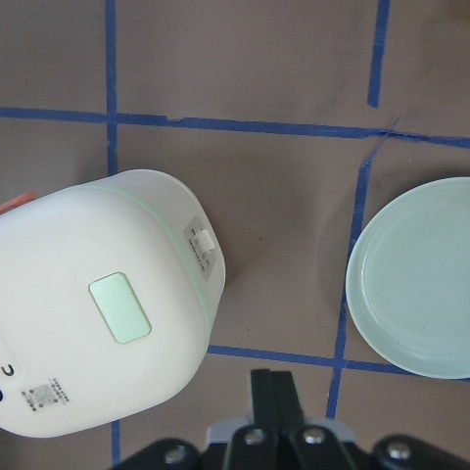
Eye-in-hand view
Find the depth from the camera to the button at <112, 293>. About 281 mm.
